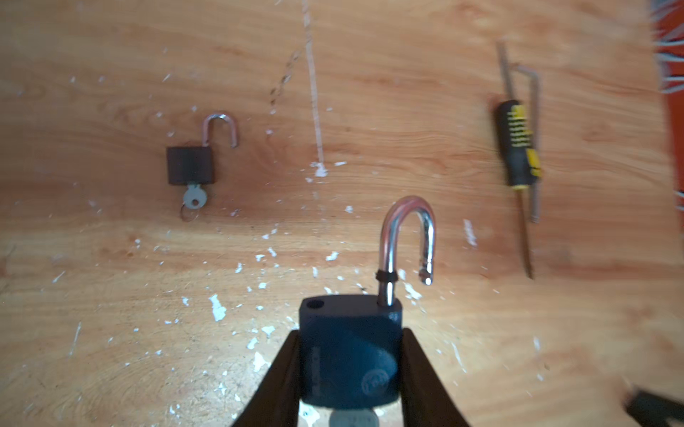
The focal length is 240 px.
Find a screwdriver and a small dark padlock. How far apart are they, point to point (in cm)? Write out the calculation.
Screwdriver: pixel (514, 135), depth ~ 26.8 cm
Small dark padlock: pixel (350, 326), depth ~ 8.2 cm
Gap in the image plane ~ 21.6 cm
Depth gap = 26.8 - 8.2 = 18.6 cm
Total distance = sqrt(gap in the image plane**2 + depth gap**2) = sqrt(21.6**2 + 18.6**2) = 28.5 cm
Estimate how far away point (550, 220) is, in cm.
29.7
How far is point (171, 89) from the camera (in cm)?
20.8
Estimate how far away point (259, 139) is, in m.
0.222
